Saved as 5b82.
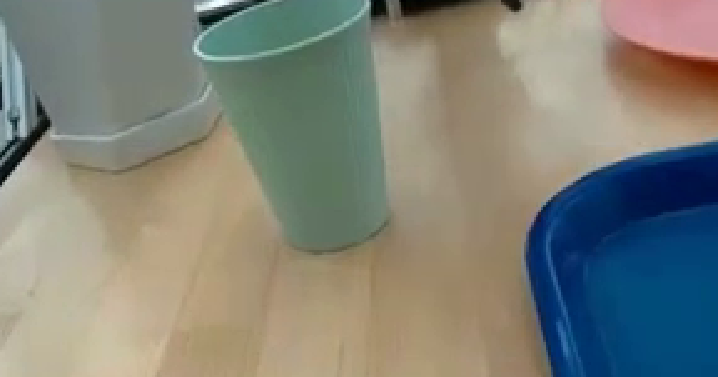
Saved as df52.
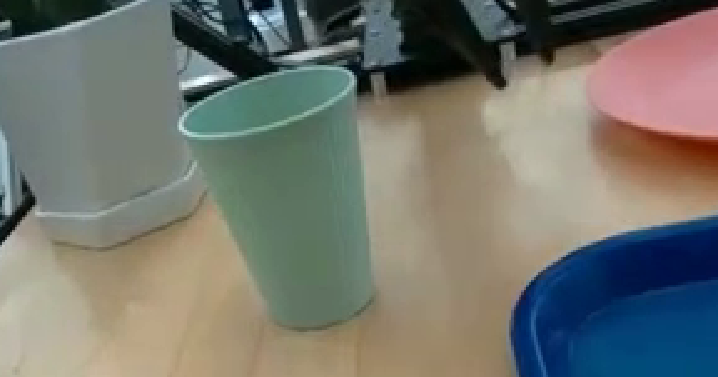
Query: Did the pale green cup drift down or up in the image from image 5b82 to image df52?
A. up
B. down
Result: B. down
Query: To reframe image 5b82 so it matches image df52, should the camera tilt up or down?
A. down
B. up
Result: B. up
